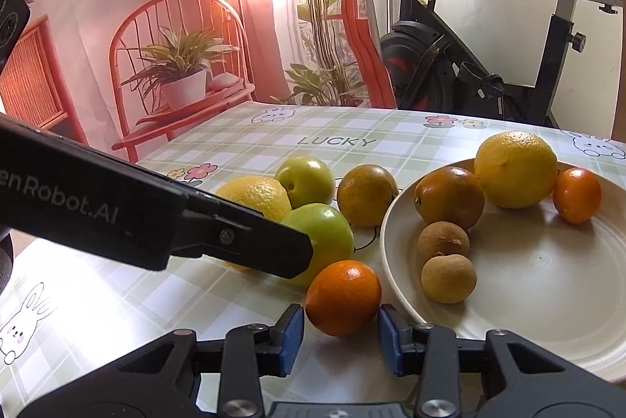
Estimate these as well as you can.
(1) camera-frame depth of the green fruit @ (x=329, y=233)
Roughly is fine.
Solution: Approximately 172 mm
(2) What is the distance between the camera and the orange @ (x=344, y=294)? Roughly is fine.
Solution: Approximately 134 mm
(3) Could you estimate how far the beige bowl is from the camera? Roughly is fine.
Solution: Approximately 147 mm
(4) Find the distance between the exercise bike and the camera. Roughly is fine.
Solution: Approximately 1026 mm
